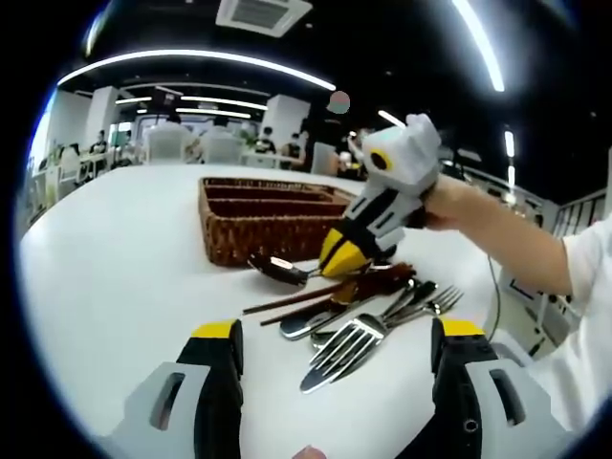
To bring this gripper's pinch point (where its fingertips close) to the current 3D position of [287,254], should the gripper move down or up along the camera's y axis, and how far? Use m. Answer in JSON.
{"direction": "up", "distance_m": 0.029}

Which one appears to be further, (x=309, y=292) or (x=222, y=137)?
(x=222, y=137)

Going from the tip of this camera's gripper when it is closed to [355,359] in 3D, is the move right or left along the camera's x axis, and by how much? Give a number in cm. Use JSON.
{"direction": "right", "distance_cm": 2.0}

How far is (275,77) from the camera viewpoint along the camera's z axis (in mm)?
3027

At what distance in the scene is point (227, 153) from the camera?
1779mm

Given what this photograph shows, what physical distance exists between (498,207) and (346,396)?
0.862 feet

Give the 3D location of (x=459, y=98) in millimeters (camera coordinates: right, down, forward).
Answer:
(2129, -2226, 2204)

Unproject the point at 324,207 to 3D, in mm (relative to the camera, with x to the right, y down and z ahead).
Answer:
(-6, -48, 343)

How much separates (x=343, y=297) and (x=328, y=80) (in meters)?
3.895

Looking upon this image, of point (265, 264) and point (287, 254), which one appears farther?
point (287, 254)

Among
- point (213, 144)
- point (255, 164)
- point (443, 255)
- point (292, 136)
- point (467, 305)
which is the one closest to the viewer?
point (467, 305)

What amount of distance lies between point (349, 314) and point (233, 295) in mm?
102

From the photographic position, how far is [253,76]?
293.1 cm

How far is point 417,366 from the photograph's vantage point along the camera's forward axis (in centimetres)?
12.1

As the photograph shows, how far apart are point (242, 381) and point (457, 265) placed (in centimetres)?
40.2

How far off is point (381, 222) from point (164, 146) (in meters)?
2.114

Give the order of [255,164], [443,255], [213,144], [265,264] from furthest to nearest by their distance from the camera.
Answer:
[255,164]
[213,144]
[443,255]
[265,264]

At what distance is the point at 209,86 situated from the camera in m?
2.818

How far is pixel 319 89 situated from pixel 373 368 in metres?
4.464

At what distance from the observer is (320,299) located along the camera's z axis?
0.180 m

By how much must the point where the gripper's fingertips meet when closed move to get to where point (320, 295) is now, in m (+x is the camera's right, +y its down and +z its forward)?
(-0.004, 0.006, 0.060)

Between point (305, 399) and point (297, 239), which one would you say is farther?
point (297, 239)

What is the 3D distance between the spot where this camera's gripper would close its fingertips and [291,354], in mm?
36

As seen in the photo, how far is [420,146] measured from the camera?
0.173m

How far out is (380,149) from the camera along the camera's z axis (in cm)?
18.4

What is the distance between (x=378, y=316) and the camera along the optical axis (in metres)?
0.165

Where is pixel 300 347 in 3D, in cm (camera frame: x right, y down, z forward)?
(-1.9, 7.7, 12.4)
